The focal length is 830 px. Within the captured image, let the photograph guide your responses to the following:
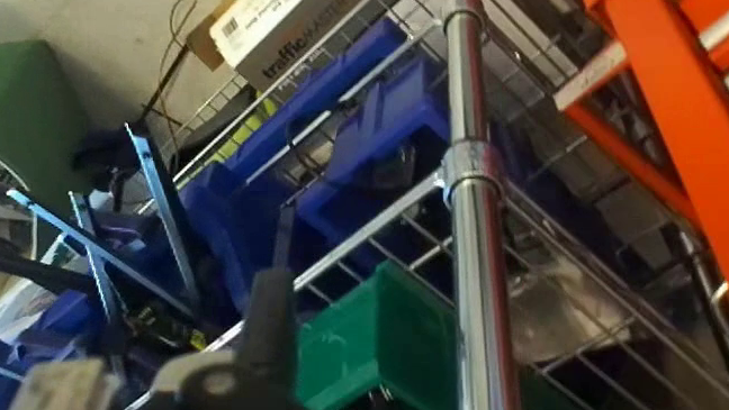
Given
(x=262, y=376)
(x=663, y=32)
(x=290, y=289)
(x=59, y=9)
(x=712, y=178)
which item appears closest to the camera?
(x=262, y=376)

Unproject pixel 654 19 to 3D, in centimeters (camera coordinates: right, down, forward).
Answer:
(16.6, -10.7, 47.2)

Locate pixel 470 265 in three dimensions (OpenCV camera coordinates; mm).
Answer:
(51, 30, 398)

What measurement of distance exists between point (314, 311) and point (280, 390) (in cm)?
46.9

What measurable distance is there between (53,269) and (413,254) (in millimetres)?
308

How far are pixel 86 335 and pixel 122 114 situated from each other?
767mm

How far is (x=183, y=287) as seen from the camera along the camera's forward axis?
2.087 feet

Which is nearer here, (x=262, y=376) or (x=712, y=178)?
(x=262, y=376)

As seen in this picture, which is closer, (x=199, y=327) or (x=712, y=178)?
(x=712, y=178)

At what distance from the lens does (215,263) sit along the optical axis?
650 millimetres

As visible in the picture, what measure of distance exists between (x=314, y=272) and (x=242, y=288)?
9.2 centimetres

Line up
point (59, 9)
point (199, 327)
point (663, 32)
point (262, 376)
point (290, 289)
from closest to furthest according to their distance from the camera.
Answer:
point (262, 376) → point (290, 289) → point (663, 32) → point (199, 327) → point (59, 9)

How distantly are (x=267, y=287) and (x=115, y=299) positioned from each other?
0.552 meters

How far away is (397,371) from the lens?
0.462m

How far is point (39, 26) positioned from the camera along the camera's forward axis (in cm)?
129.2

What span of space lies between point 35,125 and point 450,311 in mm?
935

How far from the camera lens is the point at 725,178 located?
1.140ft

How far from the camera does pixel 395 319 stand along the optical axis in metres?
0.500

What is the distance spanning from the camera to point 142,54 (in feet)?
4.303

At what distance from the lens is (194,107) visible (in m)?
1.348

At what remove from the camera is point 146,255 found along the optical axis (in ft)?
2.055

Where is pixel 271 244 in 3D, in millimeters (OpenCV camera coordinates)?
(-74, 32, 663)
